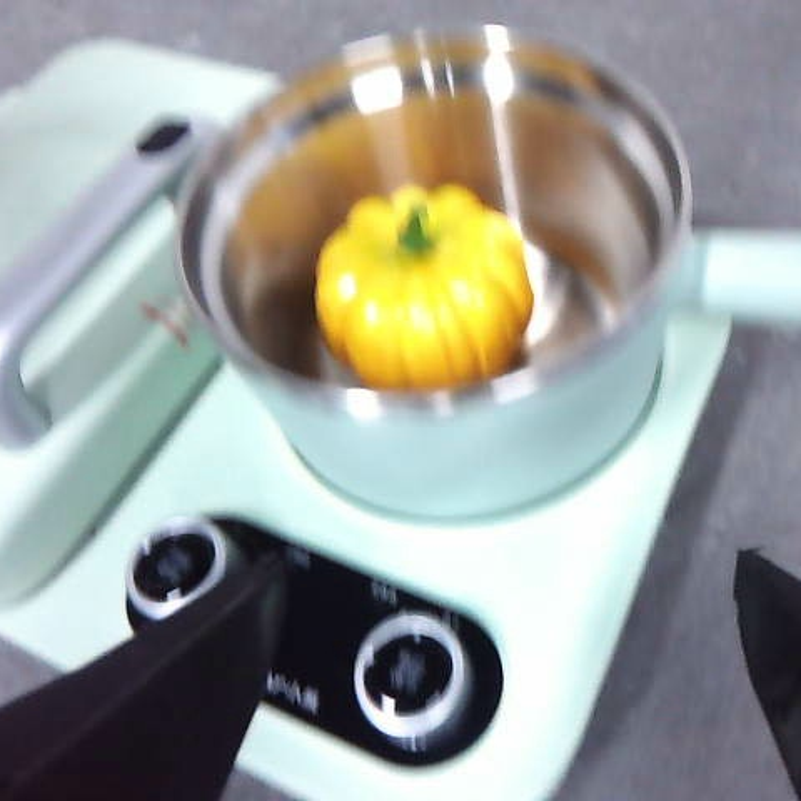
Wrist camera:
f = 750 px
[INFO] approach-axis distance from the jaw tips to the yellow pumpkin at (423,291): 14.0 cm
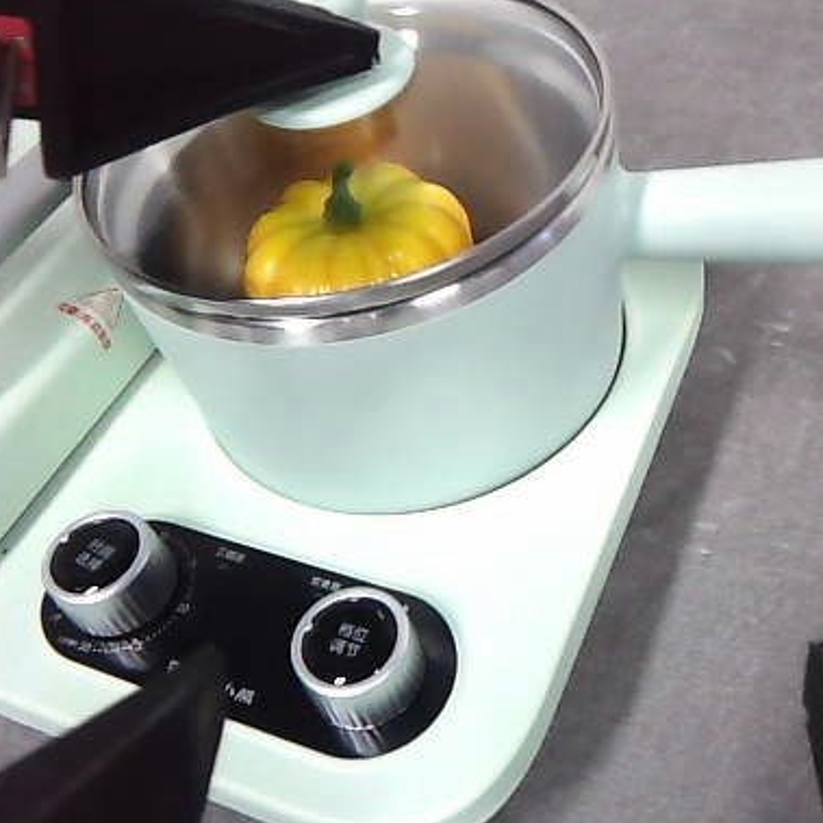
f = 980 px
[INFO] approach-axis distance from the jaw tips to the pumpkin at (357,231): 21.1 cm
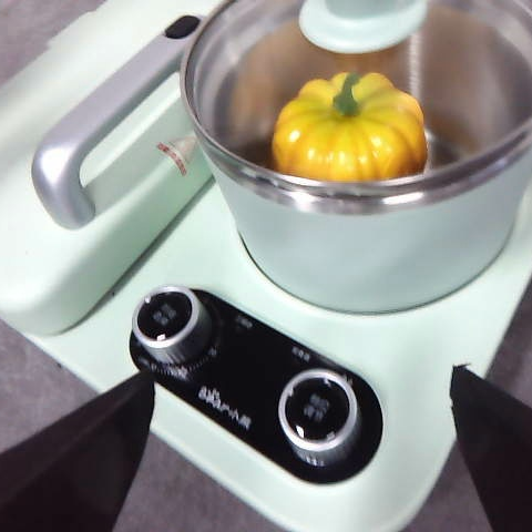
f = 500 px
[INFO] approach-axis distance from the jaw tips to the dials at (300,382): 7.2 cm
